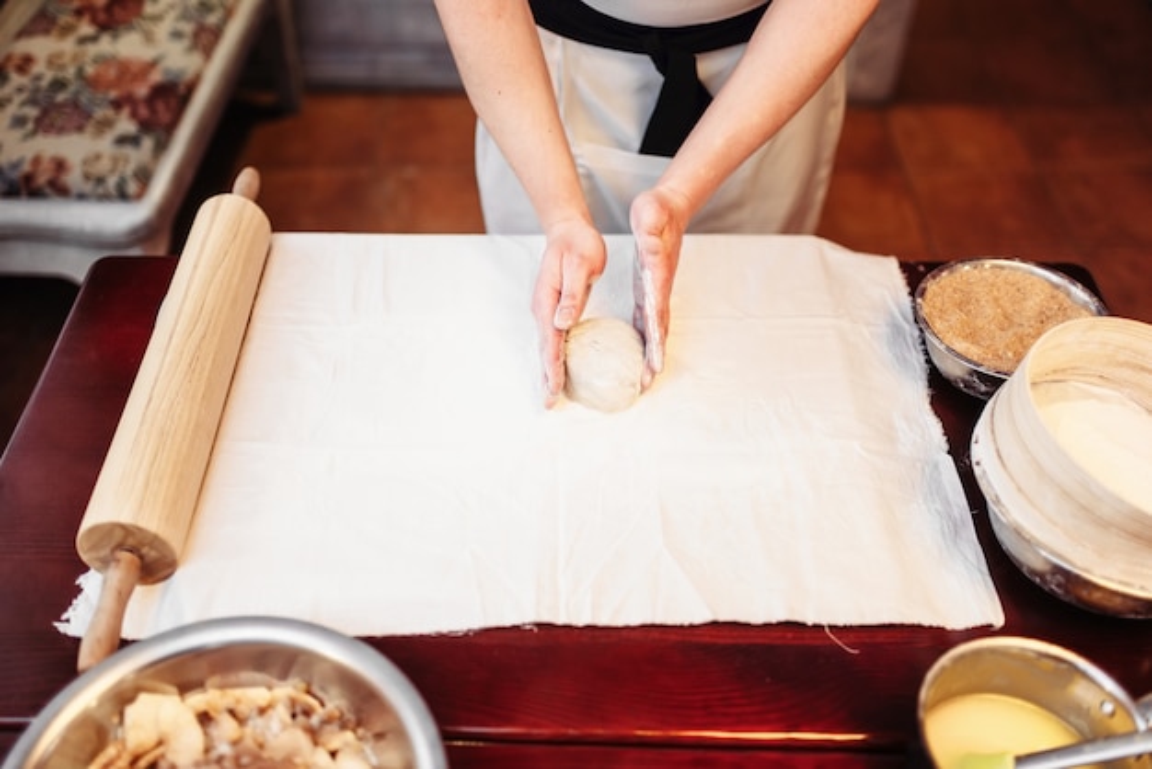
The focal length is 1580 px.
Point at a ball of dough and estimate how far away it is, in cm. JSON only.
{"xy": [604, 363], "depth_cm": 145.4}
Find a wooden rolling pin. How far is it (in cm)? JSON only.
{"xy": [172, 411], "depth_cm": 138.9}
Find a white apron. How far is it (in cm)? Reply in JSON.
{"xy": [624, 173], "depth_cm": 178.8}
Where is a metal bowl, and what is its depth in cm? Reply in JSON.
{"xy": [965, 365], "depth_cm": 146.3}
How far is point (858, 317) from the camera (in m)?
1.59
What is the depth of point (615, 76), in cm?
176.4
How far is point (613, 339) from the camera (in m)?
1.49
